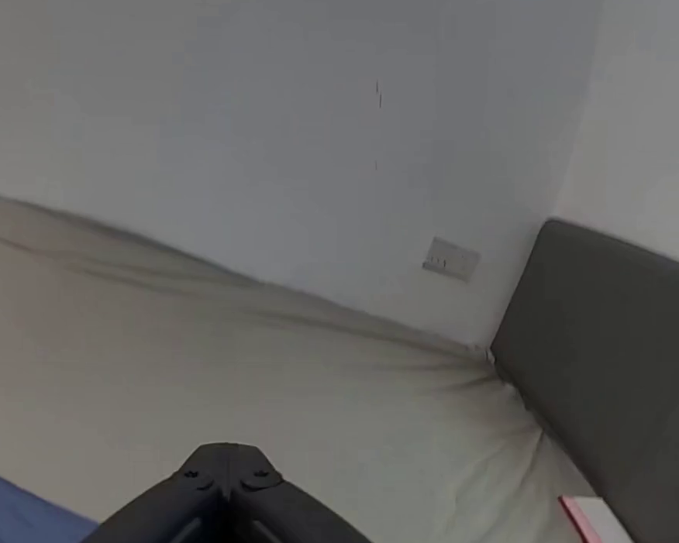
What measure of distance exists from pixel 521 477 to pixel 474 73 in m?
1.102

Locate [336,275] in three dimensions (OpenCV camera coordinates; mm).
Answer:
(-7, 12, 1369)

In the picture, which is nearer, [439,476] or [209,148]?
[439,476]

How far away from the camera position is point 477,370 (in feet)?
4.231

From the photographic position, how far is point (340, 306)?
1.370 m

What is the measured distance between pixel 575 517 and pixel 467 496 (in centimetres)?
25.9

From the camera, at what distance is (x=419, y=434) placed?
824 mm

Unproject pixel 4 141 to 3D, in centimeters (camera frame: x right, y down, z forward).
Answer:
(-107.9, -44.0, 110.5)

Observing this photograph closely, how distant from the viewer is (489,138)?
130.9cm

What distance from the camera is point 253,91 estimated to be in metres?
1.188

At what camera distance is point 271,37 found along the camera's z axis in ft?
3.782

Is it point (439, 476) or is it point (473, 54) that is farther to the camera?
point (473, 54)

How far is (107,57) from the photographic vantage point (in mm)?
1094

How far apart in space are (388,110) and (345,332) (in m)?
0.654

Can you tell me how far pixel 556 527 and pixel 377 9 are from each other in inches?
52.93

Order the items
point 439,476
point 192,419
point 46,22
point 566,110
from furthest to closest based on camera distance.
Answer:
point 566,110 > point 46,22 > point 439,476 > point 192,419

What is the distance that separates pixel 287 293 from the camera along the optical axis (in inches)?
51.19

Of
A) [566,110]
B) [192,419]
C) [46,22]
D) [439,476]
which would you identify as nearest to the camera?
[192,419]

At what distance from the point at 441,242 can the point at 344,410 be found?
0.740 meters

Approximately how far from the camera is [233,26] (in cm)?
112.9

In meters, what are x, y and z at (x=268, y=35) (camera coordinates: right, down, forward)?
(-0.178, -0.688, 1.150)

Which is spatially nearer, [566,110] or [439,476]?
[439,476]

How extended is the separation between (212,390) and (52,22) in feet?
4.085
